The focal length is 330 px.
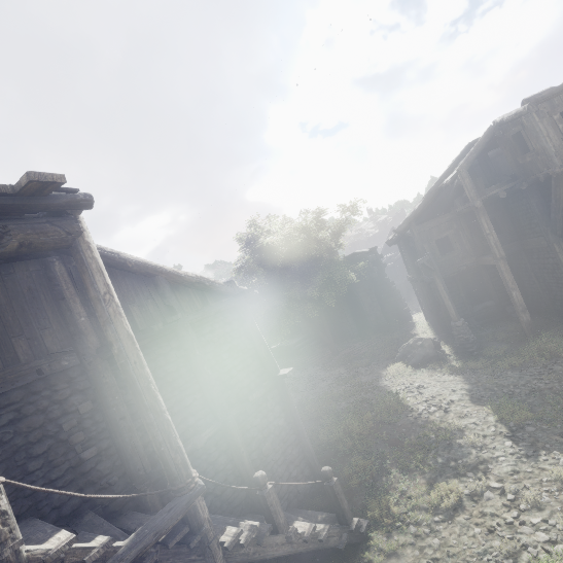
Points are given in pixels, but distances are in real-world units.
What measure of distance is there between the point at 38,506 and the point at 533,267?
21107 mm

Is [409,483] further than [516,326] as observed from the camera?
No

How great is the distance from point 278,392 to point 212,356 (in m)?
2.63

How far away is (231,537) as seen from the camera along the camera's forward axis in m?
5.83

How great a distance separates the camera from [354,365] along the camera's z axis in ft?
63.6

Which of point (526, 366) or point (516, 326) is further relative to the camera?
point (516, 326)

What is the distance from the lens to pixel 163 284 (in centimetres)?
895

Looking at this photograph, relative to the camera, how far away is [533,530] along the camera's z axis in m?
6.97

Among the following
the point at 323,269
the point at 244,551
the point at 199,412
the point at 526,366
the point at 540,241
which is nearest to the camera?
the point at 244,551

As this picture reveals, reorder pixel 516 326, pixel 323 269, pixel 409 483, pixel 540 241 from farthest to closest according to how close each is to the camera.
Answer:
1. pixel 323 269
2. pixel 516 326
3. pixel 540 241
4. pixel 409 483

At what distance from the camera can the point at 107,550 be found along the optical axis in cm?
455

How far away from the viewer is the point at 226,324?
1026 cm

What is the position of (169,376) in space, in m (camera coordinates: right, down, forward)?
(-2.87, 2.40, 8.36)

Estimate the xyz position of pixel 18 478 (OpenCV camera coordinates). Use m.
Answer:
(-4.58, 3.41, 5.68)

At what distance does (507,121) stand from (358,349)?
15.6 m

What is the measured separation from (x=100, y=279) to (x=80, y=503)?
4.31 metres

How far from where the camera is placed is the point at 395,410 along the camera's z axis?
41.9ft

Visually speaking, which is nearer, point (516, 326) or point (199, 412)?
point (199, 412)

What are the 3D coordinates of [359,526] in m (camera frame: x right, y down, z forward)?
(1.87, 5.93, 8.31)

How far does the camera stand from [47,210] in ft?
17.4

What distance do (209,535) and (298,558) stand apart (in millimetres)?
4299

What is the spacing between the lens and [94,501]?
6396 millimetres

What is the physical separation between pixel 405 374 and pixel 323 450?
6.17m
